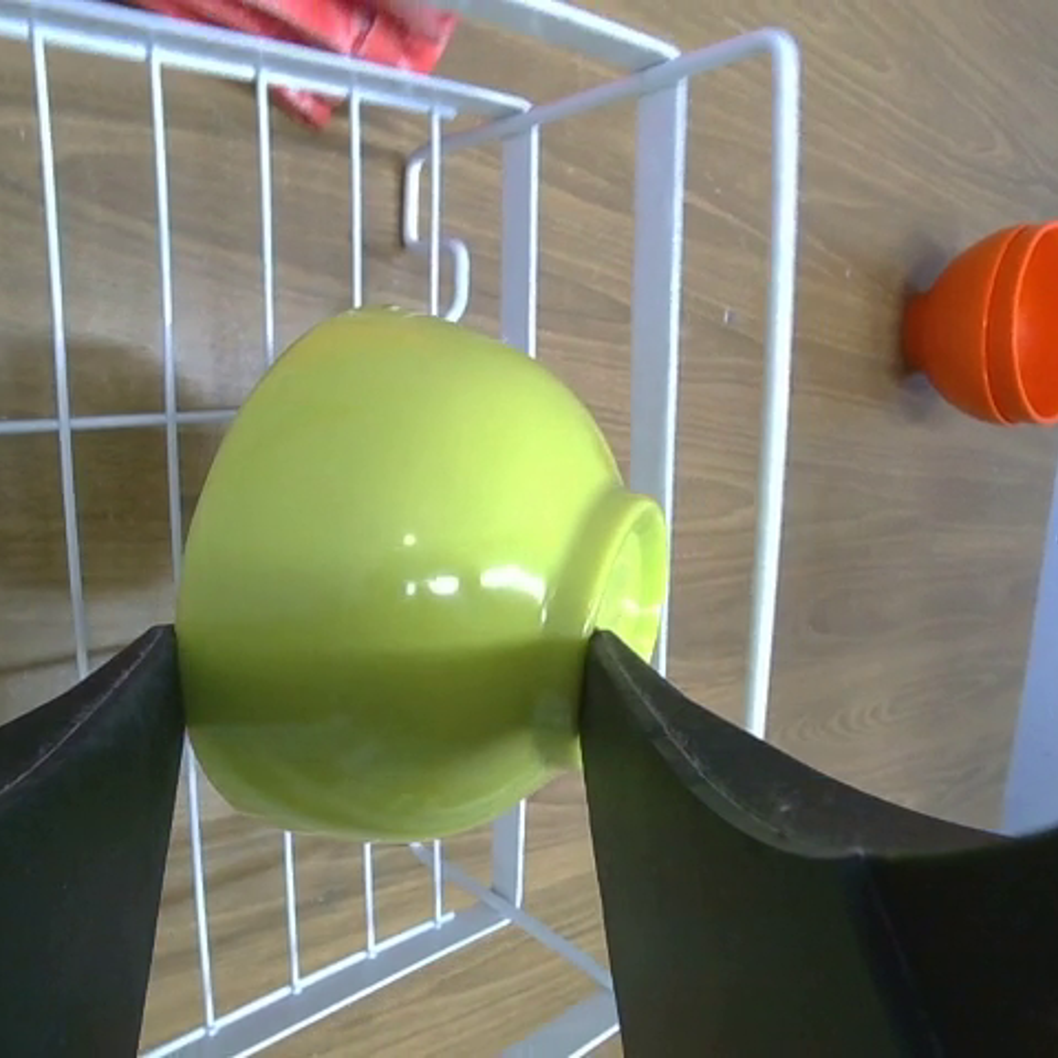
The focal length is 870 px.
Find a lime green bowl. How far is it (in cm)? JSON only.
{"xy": [422, 530], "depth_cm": 12.9}
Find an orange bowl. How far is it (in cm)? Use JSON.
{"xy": [1043, 298], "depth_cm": 50.9}
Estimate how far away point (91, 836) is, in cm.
9.8
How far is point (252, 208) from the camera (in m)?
0.262
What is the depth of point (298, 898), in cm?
30.5
